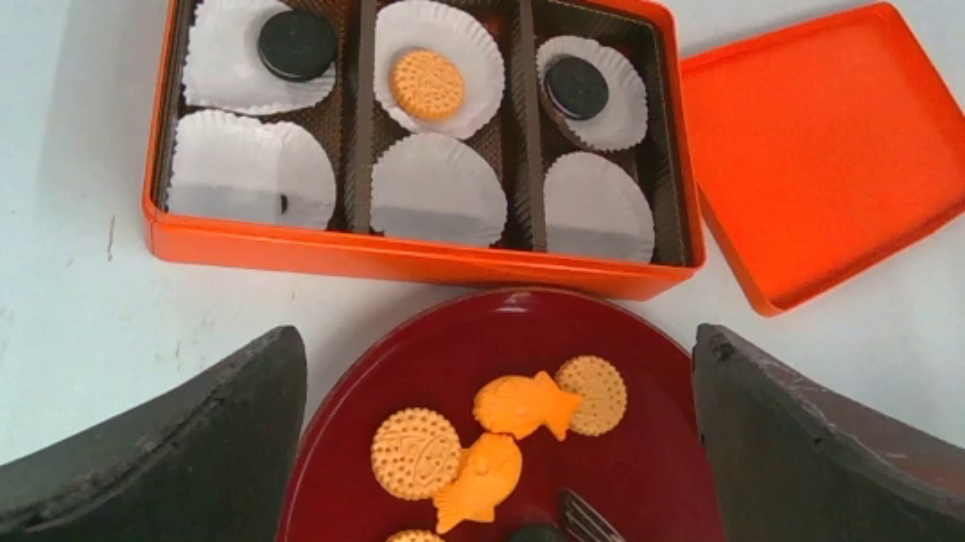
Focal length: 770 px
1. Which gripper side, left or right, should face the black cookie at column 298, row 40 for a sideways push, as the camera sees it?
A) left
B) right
A
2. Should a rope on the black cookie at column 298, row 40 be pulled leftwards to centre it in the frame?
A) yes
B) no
B
